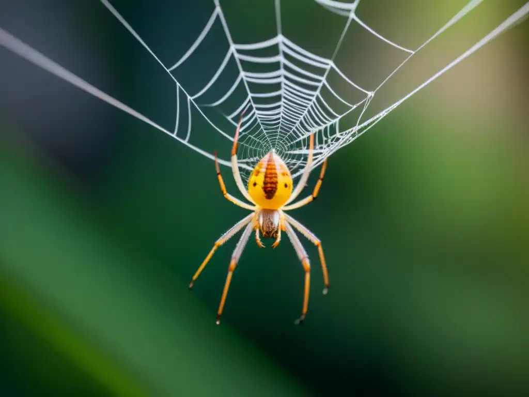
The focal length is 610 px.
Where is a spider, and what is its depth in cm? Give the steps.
Position in the image: (268, 213)
Opposite edges: (245, 109), (295, 322)
Apparent size = √((295 − 245)² + (322 − 109)²) = 219 px
Physical size ≈ 2.5 cm
Distance from the camera = focal length × physical size / apparent size = 610 × 2.5 / 219 = 7.0 cm
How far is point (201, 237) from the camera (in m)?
0.089
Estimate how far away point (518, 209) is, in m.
0.086
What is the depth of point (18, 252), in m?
0.069
